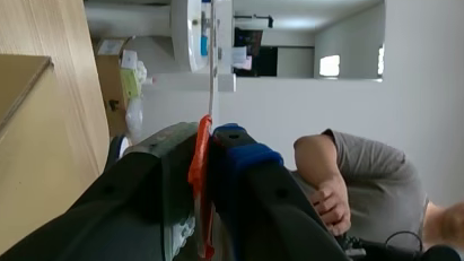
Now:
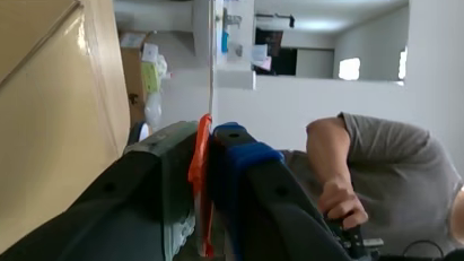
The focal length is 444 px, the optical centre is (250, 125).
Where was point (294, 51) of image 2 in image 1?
[274, 49]
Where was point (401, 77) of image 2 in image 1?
[380, 73]
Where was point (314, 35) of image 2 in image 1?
[293, 33]
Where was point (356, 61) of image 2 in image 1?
[336, 58]
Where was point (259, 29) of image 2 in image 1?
[238, 29]
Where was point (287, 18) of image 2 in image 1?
[265, 19]
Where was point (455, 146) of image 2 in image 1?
[434, 140]
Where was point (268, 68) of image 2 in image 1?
[248, 68]
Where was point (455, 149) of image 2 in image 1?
[434, 143]
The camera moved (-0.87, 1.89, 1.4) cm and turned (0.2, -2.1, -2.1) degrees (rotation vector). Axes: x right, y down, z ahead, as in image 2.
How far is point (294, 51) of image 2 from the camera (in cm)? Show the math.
Match in image 1: (274, 49)
Lens distortion: small
Corrected for the turn = (274, 49) rotated by (-0.2, 2.1, 2.1) degrees = (293, 52)
Shift in x = 293 − 294 = -1 px, too small to triangulate
Depth by eye ≈ 259.1 cm
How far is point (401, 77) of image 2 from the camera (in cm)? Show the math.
Match in image 1: (380, 73)
Lens distortion: small
Corrected for the turn = (380, 73) rotated by (-0.2, 2.1, 2.1) degrees = (400, 79)
Shift in y = 79 − 77 = 2 px, too small to triangulate
Depth by eye ≈ 241.2 cm
